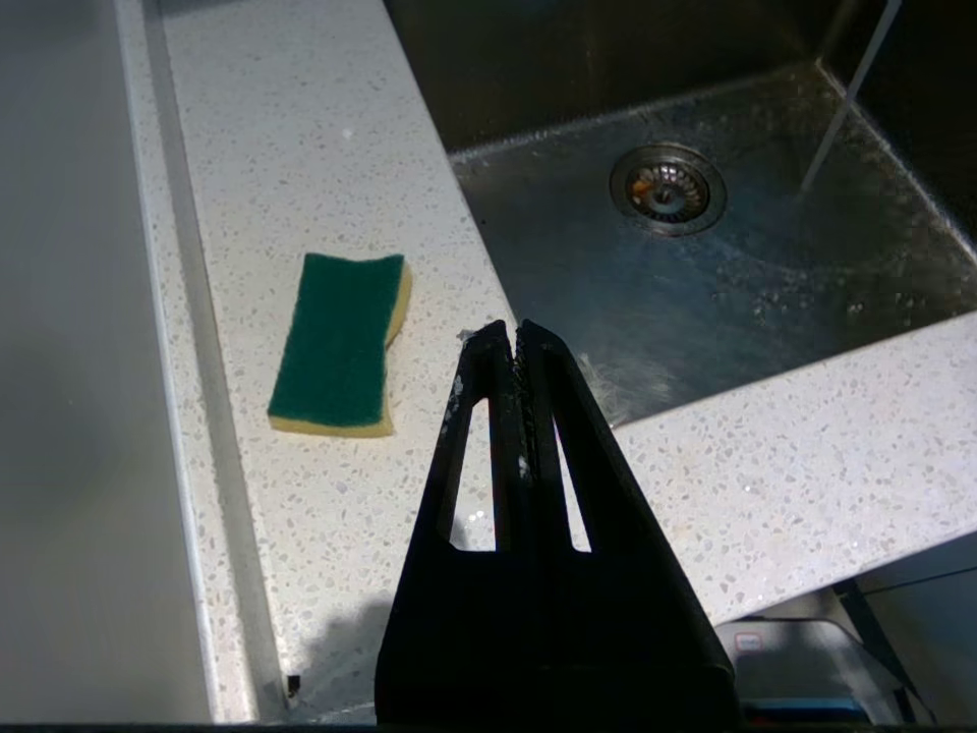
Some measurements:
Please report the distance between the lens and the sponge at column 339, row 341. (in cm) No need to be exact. 37 cm
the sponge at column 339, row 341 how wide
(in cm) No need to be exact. 6 cm
